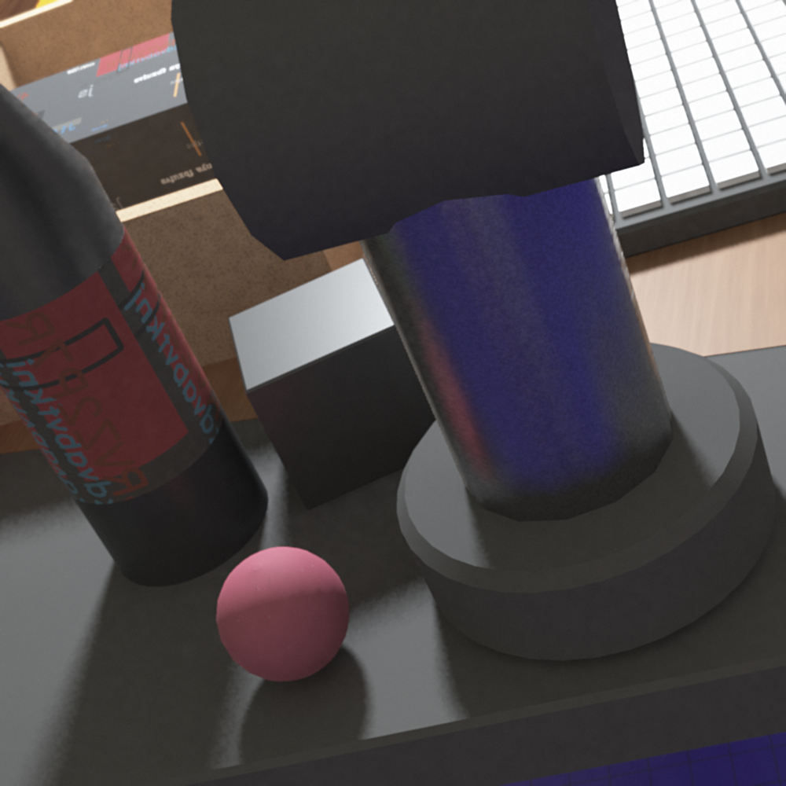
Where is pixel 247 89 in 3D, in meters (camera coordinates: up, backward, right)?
(0.066, -0.289, -0.032)

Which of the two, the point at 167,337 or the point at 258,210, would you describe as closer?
the point at 258,210

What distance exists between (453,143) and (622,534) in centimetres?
11.9

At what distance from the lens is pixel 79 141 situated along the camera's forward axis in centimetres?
63.8

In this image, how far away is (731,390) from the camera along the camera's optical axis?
14.99 inches

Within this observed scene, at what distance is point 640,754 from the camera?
368 mm

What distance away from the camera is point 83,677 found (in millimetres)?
438

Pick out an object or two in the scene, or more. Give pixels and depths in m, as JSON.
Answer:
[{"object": "cube", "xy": [332, 383], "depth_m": 0.442}]

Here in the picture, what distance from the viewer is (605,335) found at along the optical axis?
338 millimetres

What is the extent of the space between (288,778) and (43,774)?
8.2cm

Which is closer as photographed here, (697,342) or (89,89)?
(697,342)

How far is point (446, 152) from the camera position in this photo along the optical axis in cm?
29.1

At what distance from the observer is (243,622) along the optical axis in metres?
0.380

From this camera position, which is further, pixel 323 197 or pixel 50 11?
pixel 50 11

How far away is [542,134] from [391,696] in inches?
6.90

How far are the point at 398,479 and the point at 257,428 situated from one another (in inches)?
3.19

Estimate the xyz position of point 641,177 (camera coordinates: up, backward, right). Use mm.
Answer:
(86, -534, 100)

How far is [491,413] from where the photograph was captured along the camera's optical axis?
0.345 metres
